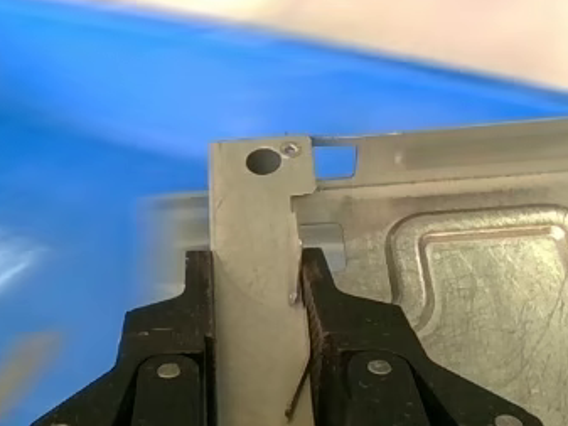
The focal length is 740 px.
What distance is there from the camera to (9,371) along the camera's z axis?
12.42 inches

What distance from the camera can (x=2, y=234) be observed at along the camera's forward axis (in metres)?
0.376

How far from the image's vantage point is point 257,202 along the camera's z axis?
175mm

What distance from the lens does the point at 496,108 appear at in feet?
1.017

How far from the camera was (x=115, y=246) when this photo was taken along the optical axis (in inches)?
14.49

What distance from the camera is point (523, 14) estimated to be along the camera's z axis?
1.572 ft

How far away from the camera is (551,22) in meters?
0.466

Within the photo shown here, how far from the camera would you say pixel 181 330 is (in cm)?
13.3

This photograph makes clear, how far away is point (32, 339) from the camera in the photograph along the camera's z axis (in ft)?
1.077
